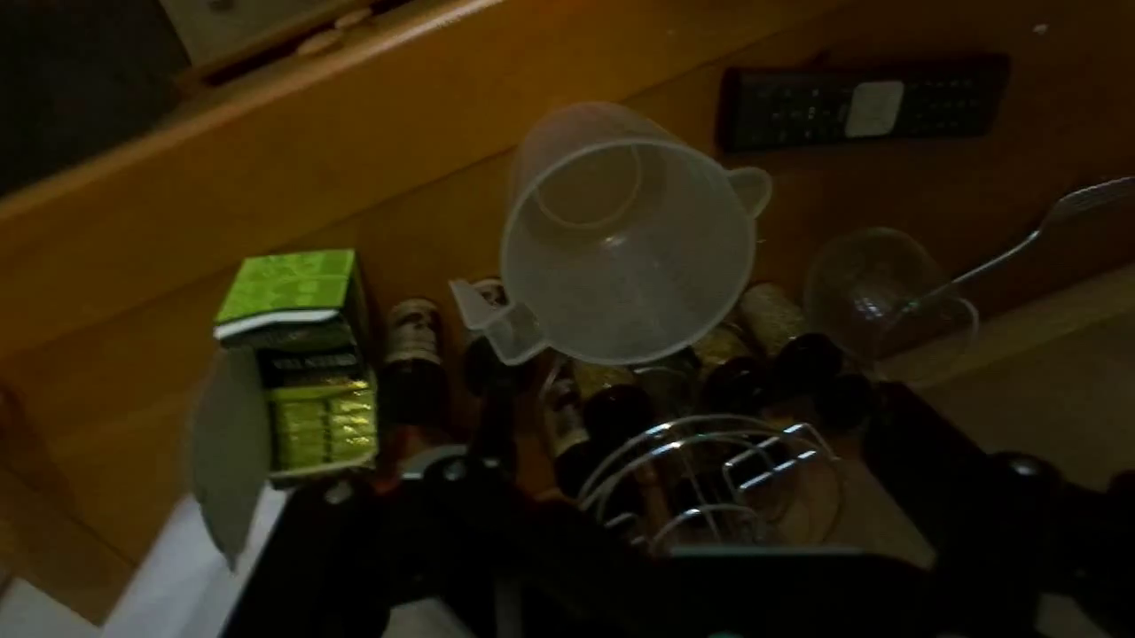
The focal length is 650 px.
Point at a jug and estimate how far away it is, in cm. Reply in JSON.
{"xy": [628, 242], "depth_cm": 44.6}
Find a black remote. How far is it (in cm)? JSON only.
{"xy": [932, 98], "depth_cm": 41.3}
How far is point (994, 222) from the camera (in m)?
0.511
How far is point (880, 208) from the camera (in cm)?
48.5
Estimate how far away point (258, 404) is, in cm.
42.3
